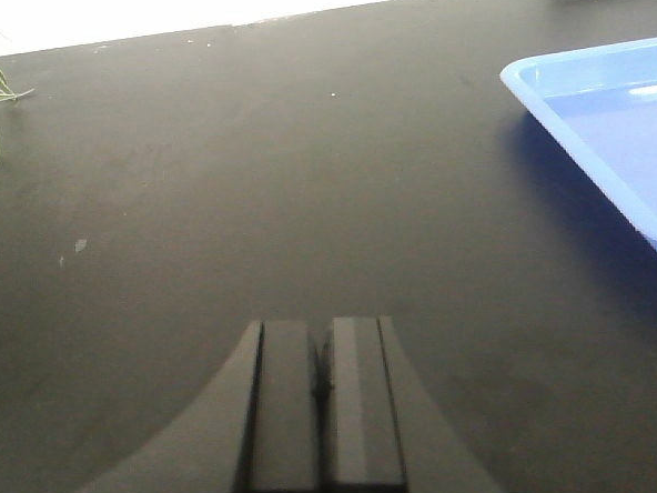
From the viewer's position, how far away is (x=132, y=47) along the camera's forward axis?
0.721m

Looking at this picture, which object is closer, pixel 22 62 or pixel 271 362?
pixel 271 362

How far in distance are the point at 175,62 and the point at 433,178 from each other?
16.17 inches

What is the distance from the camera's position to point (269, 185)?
1.345 ft

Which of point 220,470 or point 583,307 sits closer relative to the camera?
point 220,470

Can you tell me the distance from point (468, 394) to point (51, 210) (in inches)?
13.30

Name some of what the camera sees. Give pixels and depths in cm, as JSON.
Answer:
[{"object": "counter", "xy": [255, 175], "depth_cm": 42.4}]

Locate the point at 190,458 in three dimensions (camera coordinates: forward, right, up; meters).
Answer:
(0.072, -0.018, -0.027)

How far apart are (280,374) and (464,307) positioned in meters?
0.212

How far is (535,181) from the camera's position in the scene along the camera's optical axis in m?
0.368

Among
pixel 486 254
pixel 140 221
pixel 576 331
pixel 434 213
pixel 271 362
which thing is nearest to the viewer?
pixel 271 362

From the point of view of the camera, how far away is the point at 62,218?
1.345 feet

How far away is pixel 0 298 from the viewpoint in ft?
1.132

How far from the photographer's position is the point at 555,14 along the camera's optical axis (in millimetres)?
621

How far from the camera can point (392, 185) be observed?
38.8cm

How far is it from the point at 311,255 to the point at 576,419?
6.60 inches

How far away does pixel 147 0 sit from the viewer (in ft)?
2.416

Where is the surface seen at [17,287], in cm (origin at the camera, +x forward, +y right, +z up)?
(35.2, -20.0, -2.6)
